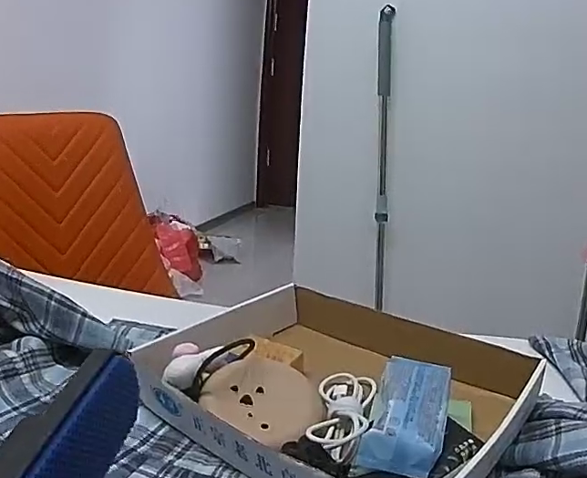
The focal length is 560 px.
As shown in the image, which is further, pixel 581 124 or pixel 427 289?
pixel 427 289

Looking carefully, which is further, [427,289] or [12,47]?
[12,47]

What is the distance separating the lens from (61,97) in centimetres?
231.6

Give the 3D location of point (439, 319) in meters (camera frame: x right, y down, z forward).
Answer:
(0.401, 0.228, 1.509)

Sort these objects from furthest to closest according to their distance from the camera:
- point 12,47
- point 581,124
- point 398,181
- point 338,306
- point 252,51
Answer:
point 252,51 > point 12,47 > point 398,181 > point 581,124 > point 338,306

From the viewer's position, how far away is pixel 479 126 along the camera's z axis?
1.364 metres

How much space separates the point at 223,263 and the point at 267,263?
255mm

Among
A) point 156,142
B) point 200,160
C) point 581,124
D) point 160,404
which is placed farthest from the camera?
point 200,160

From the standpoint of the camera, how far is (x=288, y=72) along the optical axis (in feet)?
13.916

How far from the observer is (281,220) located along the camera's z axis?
420.1 cm

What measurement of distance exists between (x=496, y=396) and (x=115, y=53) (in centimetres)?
269.0

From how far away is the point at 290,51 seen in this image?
4.197 meters

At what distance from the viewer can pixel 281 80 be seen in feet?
14.030

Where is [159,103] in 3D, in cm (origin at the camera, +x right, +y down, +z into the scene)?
(-78.0, -76.0, 309.4)

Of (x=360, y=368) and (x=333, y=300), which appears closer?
(x=360, y=368)

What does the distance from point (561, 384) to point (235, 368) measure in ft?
0.908

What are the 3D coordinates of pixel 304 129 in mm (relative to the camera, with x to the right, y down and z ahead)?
(29, -301, 1524)

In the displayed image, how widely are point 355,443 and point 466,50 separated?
1.256 meters

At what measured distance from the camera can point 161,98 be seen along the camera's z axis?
3.108 m

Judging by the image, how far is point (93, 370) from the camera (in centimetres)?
10.3

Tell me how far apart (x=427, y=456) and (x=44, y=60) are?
2.375 m

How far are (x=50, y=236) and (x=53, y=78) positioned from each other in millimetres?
1536

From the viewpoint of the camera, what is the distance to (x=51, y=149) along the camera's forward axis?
3.285ft
